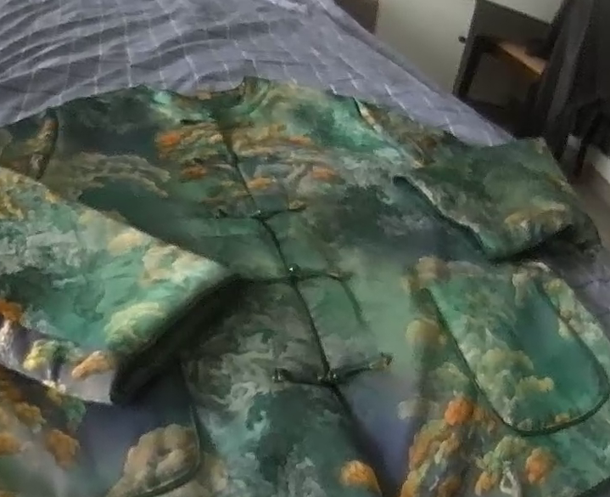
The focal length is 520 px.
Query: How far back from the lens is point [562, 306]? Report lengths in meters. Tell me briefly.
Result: I'd estimate 0.438 meters.
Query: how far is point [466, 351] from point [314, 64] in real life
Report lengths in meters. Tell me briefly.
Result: Approximately 0.649 meters.
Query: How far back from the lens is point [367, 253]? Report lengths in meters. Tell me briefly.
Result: I'd estimate 0.438 meters.
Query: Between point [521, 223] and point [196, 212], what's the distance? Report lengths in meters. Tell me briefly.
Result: 0.310 meters or so.
